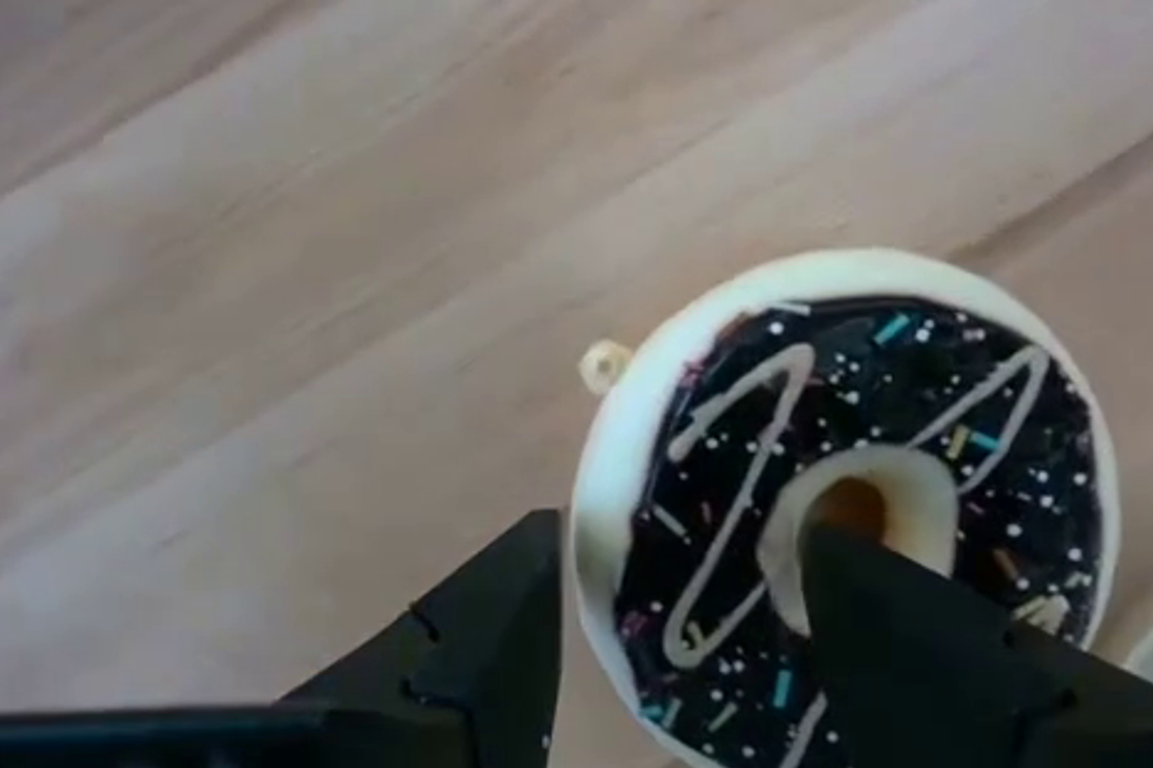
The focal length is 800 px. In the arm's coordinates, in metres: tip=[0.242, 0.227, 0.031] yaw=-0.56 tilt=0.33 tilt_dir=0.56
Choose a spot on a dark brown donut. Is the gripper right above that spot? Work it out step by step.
Dark brown donut: pixel (888, 456)
Where the gripper would land: (696, 549)
Offset right in the image ~ 0.023 m
Offset up in the image ~ 0.013 m
Image right, in the arm's axes = (cos(yaw), sin(yaw)) = (cos(-0.56), sin(-0.56)) = (0.847, -0.531)
Image up, in the arm's axes = (-sin(yaw), cos(yaw)) = (0.531, 0.847)
Move = offset right * image right + offset up * image up = 0.023 * (0.847, -0.531) + 0.013 * (0.531, 0.847) = (0.026, -0.001) m
New position = tip + move = (0.242, 0.227) + (0.026, -0.001) = (0.268, 0.226) m
Length of the move = sqrt(0.026**2 + (-0.001)**2) = 0.026 m
Lined up (within 0.02 m)? 0.026 >= 0.02, so no
